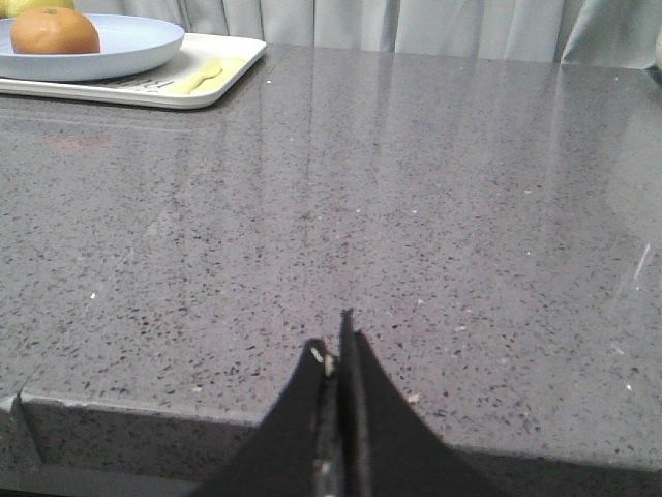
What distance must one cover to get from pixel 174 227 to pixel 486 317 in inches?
6.69

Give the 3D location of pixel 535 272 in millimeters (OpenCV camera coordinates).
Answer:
(107, 19, 263)

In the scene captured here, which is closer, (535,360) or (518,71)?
(535,360)

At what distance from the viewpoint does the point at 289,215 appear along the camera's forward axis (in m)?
0.300

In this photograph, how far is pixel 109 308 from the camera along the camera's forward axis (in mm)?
223

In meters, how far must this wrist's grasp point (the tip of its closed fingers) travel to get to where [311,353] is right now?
0.017

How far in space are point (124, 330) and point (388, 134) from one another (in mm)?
285

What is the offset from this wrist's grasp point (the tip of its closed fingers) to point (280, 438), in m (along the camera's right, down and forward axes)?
(-0.010, -0.003, -0.042)

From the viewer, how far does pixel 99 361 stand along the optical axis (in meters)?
0.196

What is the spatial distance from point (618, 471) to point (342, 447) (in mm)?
125

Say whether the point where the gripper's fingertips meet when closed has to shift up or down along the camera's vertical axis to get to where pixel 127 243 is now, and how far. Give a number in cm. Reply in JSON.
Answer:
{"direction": "up", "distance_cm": 2.8}

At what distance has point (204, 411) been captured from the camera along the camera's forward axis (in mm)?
179

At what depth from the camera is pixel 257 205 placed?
1.015 ft

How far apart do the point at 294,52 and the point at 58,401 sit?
0.589 m

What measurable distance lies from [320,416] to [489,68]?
65.7 cm

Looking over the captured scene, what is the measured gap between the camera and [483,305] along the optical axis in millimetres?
237

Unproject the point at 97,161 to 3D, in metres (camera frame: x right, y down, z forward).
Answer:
(-0.156, -0.051, 0.348)

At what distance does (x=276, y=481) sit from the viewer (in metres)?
0.064

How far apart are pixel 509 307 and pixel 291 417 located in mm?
181

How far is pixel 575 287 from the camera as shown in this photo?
0.834ft

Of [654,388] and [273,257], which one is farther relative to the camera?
[273,257]

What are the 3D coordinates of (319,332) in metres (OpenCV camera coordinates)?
(-0.004, 0.041, 0.216)

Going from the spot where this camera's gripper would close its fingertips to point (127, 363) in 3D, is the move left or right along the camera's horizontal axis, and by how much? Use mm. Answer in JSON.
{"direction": "left", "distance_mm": 79}

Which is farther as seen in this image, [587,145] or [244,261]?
[587,145]

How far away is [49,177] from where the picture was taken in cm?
32.4

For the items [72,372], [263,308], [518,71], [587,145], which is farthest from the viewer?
[518,71]

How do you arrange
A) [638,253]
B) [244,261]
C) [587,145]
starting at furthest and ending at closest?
[587,145], [638,253], [244,261]
